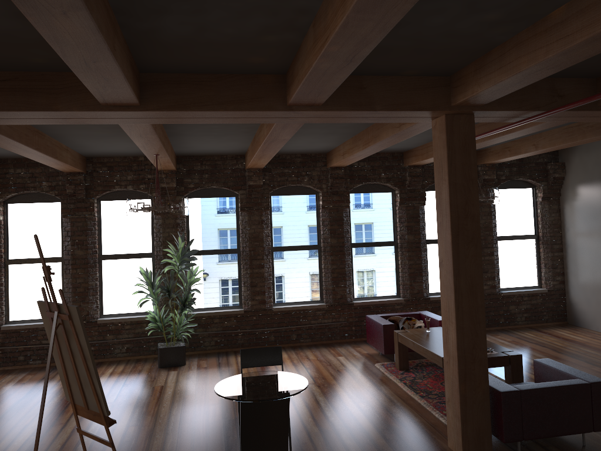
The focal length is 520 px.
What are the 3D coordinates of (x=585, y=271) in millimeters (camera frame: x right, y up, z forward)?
(5258, -1293, 9594)

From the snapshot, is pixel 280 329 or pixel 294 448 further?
pixel 280 329

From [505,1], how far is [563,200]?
817cm

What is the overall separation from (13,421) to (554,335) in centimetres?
840

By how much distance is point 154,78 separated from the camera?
416cm

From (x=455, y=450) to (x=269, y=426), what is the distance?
76.0 inches

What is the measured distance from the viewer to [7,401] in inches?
264

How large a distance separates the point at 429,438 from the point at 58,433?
3889 millimetres

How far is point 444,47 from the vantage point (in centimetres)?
382

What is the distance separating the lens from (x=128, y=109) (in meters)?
4.11

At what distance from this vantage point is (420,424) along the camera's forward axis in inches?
214

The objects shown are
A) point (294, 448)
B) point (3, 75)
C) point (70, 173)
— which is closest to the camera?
point (3, 75)

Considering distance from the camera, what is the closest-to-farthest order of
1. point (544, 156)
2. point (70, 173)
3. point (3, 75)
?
point (3, 75) → point (70, 173) → point (544, 156)

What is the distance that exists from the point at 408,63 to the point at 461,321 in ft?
7.55

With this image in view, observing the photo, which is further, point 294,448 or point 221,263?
point 221,263

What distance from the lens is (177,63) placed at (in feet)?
12.9

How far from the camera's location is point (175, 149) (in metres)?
8.20

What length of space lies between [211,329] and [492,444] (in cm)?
524

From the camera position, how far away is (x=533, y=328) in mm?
9785

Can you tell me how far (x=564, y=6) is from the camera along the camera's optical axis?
3118mm

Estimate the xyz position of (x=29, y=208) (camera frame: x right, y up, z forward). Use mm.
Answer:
(-4530, -122, 8695)

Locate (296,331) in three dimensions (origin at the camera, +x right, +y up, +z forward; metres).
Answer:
(-0.08, -2.29, 9.18)

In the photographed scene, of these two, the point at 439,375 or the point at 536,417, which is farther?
the point at 439,375
